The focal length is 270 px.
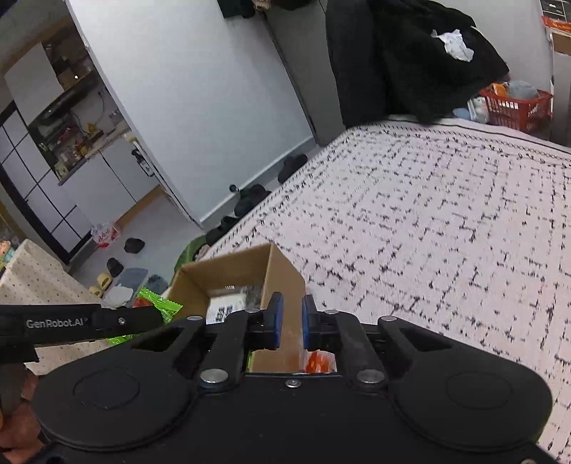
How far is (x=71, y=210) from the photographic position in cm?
213.2

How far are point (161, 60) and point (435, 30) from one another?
3.876 ft

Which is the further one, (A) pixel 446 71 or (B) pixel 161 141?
(B) pixel 161 141

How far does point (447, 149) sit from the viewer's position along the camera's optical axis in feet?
1.342

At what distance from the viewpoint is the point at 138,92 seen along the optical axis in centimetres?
97.8

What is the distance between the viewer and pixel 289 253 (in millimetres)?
409

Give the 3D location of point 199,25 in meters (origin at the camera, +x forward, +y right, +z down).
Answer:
(0.995, -0.485, -1.085)

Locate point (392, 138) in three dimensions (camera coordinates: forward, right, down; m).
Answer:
(0.507, 0.208, -0.204)

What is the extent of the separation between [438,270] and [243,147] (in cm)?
134.6

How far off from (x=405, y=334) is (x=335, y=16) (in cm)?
68.7

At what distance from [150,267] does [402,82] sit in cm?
157.3

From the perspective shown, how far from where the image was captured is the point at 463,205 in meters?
0.319

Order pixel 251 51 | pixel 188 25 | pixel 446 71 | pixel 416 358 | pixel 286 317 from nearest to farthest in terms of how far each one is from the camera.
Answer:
pixel 416 358
pixel 286 317
pixel 446 71
pixel 188 25
pixel 251 51

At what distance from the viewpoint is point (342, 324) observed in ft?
0.290

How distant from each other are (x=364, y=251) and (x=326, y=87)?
4.112ft

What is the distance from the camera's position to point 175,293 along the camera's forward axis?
32.1cm

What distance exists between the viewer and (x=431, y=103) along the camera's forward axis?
0.468 meters

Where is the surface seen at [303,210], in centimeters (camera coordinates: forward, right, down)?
(46.9, 1.9, -4.4)

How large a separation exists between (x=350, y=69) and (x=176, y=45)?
1.033 meters

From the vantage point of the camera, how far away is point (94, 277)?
170.4 cm

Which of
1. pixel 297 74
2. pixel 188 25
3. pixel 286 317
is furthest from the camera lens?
pixel 297 74

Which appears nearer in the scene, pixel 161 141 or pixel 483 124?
pixel 483 124

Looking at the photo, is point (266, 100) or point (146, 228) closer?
point (266, 100)
